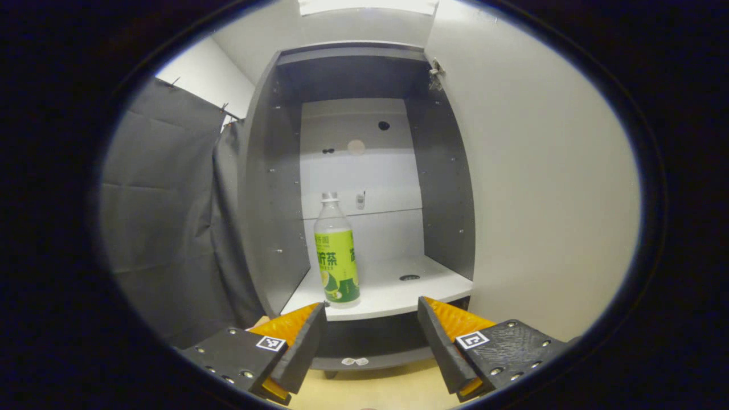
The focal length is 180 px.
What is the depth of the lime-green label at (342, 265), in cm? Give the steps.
Physical span ≈ 5.9 cm
Edge pixels: (320, 269), (356, 264)
Span in the image = √((356 - 320)² + (269 - 264)²) = 36 px
Distance from the camera = focal length · physical span / span in the image = 180 · 5.9 / 36 = 29.5 cm
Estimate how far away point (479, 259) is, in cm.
25.8
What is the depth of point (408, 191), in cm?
54.8
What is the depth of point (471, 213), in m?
0.29
